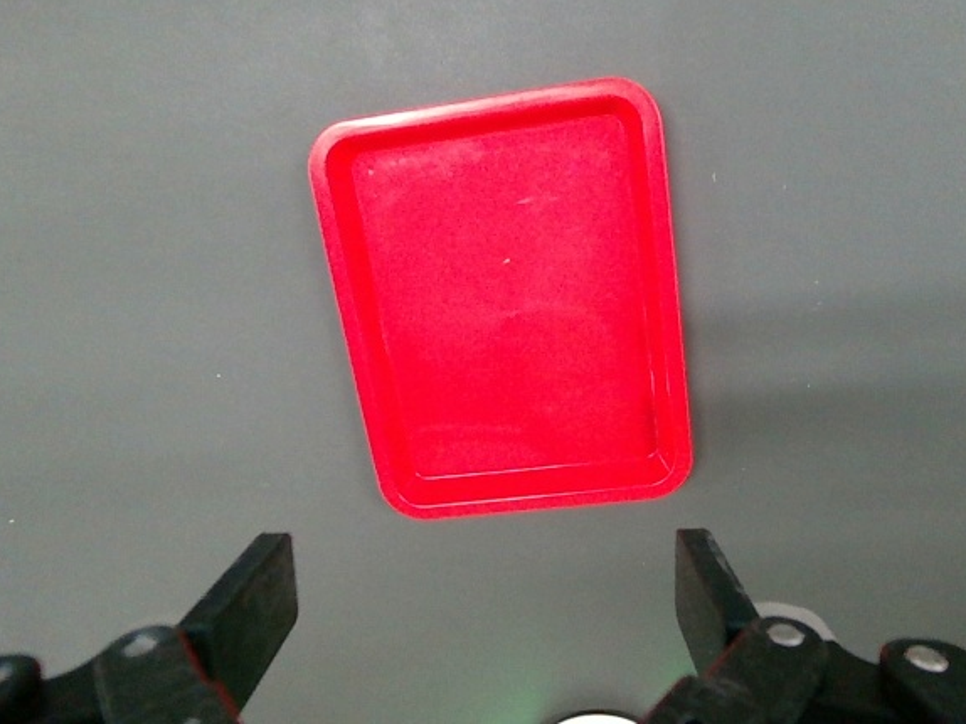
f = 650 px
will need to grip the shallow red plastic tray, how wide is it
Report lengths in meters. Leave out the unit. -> 0.266
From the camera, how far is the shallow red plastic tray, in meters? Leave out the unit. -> 0.522
